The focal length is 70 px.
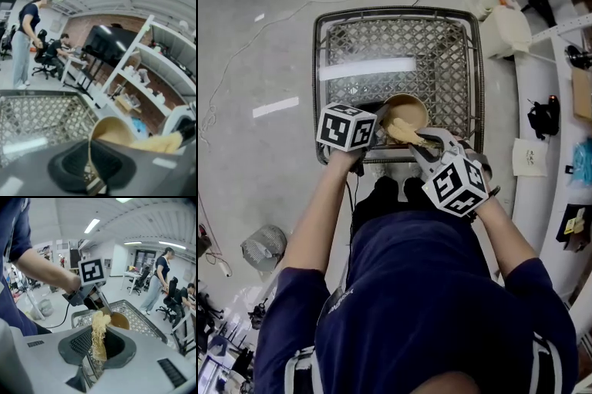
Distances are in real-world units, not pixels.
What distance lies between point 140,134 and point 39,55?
2.346 m

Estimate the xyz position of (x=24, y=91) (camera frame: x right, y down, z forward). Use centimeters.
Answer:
(-41.3, -4.5, 29.1)

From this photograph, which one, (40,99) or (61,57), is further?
(61,57)

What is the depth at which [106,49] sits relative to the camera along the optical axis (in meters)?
1.148

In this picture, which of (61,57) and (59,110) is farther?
(61,57)

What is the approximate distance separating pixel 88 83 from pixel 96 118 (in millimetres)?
1542

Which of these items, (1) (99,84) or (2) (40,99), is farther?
(1) (99,84)

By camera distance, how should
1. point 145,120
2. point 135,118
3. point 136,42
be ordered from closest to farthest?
point 136,42 → point 135,118 → point 145,120

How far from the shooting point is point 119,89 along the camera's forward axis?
996 millimetres

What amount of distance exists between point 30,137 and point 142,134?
3.491 feet

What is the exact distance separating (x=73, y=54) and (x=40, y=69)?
93.6 centimetres

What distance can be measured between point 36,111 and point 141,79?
1070mm

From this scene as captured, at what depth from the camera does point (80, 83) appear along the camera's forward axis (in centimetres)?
212.5

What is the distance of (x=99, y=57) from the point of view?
1.239m

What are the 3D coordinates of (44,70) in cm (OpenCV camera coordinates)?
(-135.8, -74.4, 151.4)

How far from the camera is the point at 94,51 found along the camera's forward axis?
128.8 centimetres

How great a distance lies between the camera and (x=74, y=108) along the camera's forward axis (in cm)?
44.9

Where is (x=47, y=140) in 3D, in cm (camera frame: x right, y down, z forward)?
(-19.7, 17.0, 21.8)

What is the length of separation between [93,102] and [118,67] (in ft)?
2.039

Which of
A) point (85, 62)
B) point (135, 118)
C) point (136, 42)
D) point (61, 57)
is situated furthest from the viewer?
point (61, 57)

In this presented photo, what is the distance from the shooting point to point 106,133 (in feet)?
0.479

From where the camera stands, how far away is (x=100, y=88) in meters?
1.771

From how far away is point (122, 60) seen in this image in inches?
33.20
